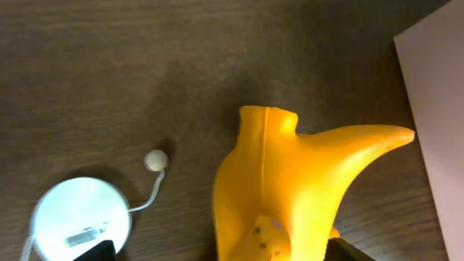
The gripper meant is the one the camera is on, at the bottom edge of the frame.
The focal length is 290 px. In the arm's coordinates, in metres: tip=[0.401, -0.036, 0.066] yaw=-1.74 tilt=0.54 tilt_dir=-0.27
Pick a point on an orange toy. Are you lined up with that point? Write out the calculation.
Orange toy: at (287, 173)
Going straight down, the gripper lands at: (219, 243)
Gap right in the image ≈ 0.027 m
Gap up in the image ≈ 0.028 m
Image right, in the arm's axes = (cos(yaw), sin(yaw)) = (cos(-1.74), sin(-1.74)) = (-0.168, -0.986)
Image up, in the arm's axes = (-sin(yaw), cos(yaw)) = (0.986, -0.168)
Move = gap right * image right + gap up * image up = 0.027 * (-0.168, -0.986) + 0.028 * (0.986, -0.168) = (0.023, -0.031) m
New position = tip + move = (0.401, -0.036) + (0.023, -0.031) = (0.424, -0.067) m
Length of the move = sqrt(0.023^2 + (-0.031)^2) = 0.039 m
Lined up (within 0.02 m)? 0.039 >= 0.02, so no
